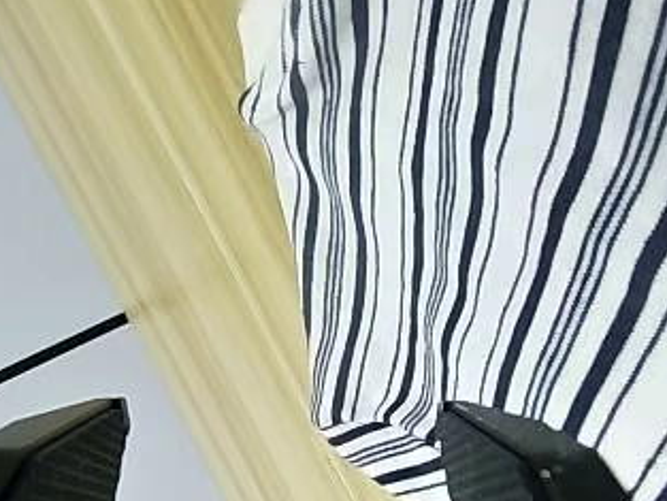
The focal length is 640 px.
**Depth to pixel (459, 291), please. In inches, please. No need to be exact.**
Its depth is about 7 inches.

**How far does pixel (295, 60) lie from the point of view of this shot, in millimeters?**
Its depth is about 196 millimeters.

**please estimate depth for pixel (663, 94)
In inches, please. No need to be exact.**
Around 4 inches.

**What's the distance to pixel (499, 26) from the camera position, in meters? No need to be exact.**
It's 0.13 meters away.

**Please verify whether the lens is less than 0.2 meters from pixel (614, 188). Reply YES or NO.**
YES

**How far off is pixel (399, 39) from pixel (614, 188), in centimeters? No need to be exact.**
Around 6 centimeters.

